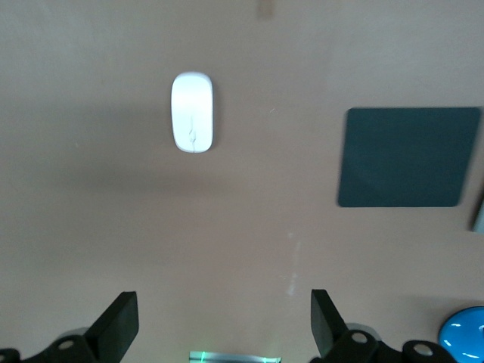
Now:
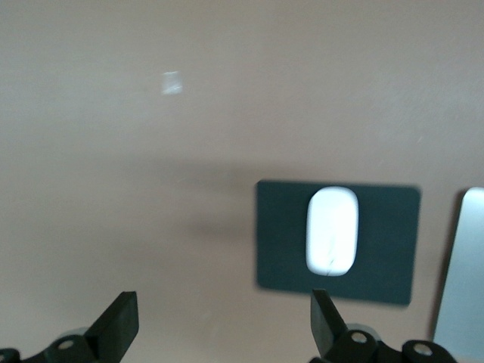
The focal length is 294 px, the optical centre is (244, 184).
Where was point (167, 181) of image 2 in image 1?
[257, 115]
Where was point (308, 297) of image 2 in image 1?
[383, 207]
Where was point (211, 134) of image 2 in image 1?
[306, 64]
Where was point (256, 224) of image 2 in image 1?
[344, 149]
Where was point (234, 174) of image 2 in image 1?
[327, 103]
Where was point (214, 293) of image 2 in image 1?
[299, 216]
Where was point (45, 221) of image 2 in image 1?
[109, 168]
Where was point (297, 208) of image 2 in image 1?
[382, 131]
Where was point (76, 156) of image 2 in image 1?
[147, 93]
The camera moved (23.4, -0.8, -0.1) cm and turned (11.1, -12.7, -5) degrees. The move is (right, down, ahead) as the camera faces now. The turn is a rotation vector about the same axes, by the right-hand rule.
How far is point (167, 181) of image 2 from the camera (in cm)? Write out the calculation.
Same point in image 1: (257, 115)
Lens distortion: small
Without the rotation = (257, 115) rotated by (-11.1, 12.7, 5) degrees = (327, 176)
Parallax in x = 327 - 167 = 160 px
Pixels from centre = 327 - 244 = 83 px
Depth = (focal length * move right - pixels from centre * move ahead) / parallax = (294 * 23.4 - 83 * (-0.1)) / 160 = (6879.6 - (-8.3)) / 160 = 6887.9 / 160 = 43.0 cm
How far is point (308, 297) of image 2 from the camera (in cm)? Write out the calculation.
Same point in image 1: (383, 207)
Lens distortion: small
Without the rotation = (383, 207) rotated by (-11.1, 12.7, 5) degrees = (476, 292)
Parallax in x = 476 - 308 = 168 px
Pixels from centre = 476 - 244 = 232 px
Depth = (focal length * move right - pixels from centre * move ahead) / parallax = (294 * 23.4 - 232 * (-0.1)) / 168 = (6879.6 - (-23.2)) / 168 = 6902.8 / 168 = 41.1 cm
